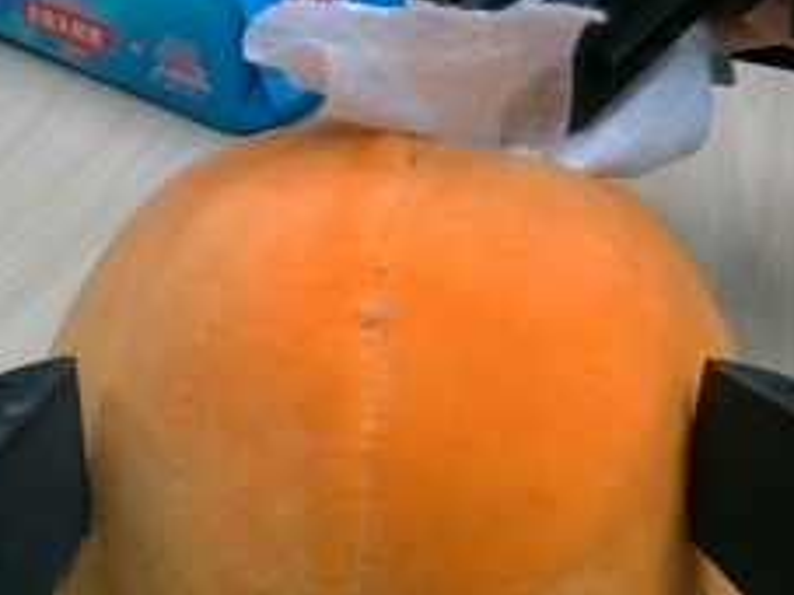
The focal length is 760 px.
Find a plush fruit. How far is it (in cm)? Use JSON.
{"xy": [393, 334], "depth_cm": 8.3}
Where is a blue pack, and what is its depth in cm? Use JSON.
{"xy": [134, 5], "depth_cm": 30.1}
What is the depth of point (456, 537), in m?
0.078
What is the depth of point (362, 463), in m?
0.079
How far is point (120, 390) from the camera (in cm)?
9.2
